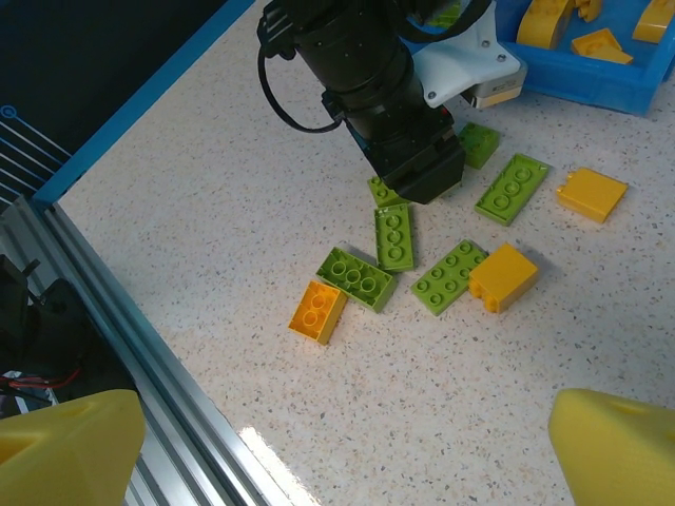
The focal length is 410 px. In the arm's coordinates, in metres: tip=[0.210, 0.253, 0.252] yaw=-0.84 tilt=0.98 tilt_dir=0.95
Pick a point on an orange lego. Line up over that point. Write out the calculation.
Orange lego: at (317, 310)
Going straight down, the gripper lands at: (448, 453)
Offset right in the image ≈ -0.094 m
Offset up in the image ≈ 0.114 m
Image right, in the arm's axes = (cos(yaw), sin(yaw)) = (cos(-0.84), sin(-0.84)) = (0.667, -0.745)
Image up, in the arm's axes = (-sin(yaw), cos(yaw)) = (0.745, 0.667)
Move = offset right × image right + offset up × image up = -0.094 × (0.667, -0.745) + 0.114 × (0.745, 0.667) = (0.022, 0.146) m
Goal = tip + move = (0.210, 0.253) + (0.022, 0.146) = (0.232, 0.399) m
Distance to move = √(0.022² + 0.146²) = 0.148 m
Lined up already (within 0.02 m)? 0.148 ≥ 0.02, so no
